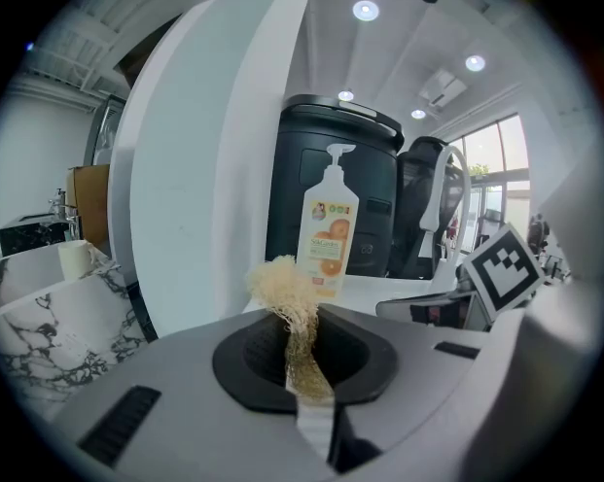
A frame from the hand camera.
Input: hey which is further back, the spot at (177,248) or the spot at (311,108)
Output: the spot at (311,108)
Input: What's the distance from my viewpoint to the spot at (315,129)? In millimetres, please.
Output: 403 millimeters
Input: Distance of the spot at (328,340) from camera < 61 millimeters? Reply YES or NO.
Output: NO
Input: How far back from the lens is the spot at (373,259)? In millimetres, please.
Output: 523 millimeters
